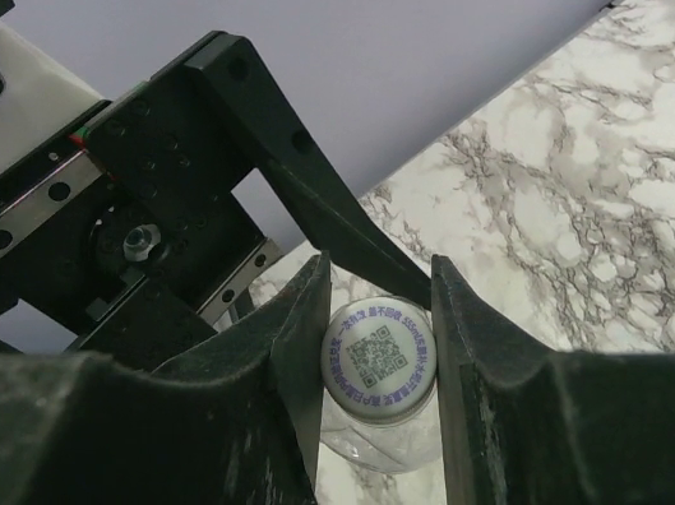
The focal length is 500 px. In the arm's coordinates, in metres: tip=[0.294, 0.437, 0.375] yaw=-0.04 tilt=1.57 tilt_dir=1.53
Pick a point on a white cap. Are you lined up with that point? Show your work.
White cap: at (378, 358)
Going straight down, the gripper lands at: (575, 488)
Offset right in the picture ≈ 0.004 m
Offset up in the picture ≈ -0.034 m (measured parallel to the ground, though from here the point appears above the landing spot)
Picture right, in the arm's axes = (cos(yaw), sin(yaw)) = (cos(-0.04), sin(-0.04)) = (0.999, -0.040)
Picture up, in the arm's axes = (-sin(yaw), cos(yaw)) = (0.040, 0.999)
Move = offset right × picture right + offset up × picture up = 0.004 × (0.999, -0.040) + (-0.034) × (0.040, 0.999) = (0.003, -0.034) m
Goal = tip + move = (0.294, 0.437) + (0.003, -0.034) = (0.297, 0.403) m
Distance to move = √(0.003² + (-0.034)²) = 0.034 m
Lined up (within 0.02 m)? 0.034 ≥ 0.02, so no
